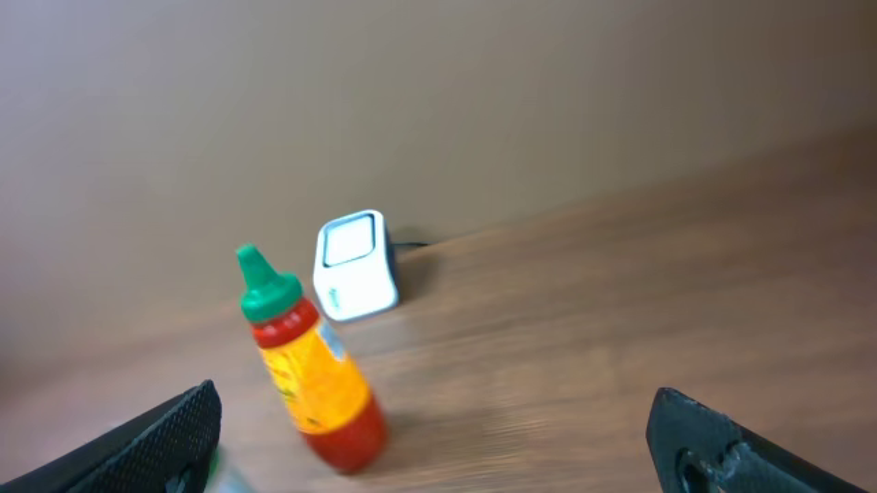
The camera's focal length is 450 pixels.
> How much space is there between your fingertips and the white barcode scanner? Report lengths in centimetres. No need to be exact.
44 cm away.
